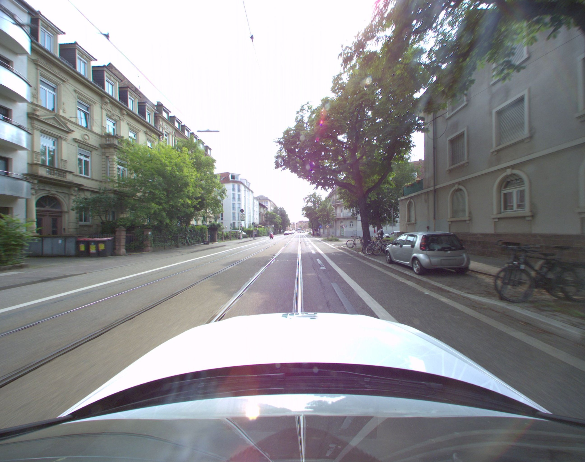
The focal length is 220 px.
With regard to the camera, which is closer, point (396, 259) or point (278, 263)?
point (396, 259)

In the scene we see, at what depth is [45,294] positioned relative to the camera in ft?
18.0

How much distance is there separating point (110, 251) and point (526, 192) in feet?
68.3

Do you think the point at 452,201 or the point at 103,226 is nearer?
the point at 452,201

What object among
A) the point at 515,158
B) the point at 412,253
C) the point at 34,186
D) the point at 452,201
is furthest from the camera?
the point at 34,186

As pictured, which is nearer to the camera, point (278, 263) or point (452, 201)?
point (278, 263)

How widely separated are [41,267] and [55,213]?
9.25 m

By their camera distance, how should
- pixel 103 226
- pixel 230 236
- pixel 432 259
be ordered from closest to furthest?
1. pixel 432 259
2. pixel 103 226
3. pixel 230 236

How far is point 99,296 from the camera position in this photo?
5217 mm

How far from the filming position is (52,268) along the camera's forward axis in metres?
9.19

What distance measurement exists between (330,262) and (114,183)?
17613 mm

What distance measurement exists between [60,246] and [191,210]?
8188 millimetres

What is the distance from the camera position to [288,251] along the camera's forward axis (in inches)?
638

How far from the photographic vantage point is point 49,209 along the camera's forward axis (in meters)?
15.1

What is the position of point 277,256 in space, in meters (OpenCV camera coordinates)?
(-1.17, 1.59, 13.33)

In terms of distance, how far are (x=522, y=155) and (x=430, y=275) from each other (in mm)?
6508

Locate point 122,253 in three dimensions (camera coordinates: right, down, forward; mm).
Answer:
(-10810, 1433, 13583)

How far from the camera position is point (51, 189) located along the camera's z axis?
1496cm

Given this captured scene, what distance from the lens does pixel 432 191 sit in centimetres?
1476

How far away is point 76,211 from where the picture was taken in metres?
15.0

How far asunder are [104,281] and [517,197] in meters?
16.1

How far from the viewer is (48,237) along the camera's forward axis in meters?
12.7

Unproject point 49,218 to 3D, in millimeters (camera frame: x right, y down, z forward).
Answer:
(-17136, -801, 15167)
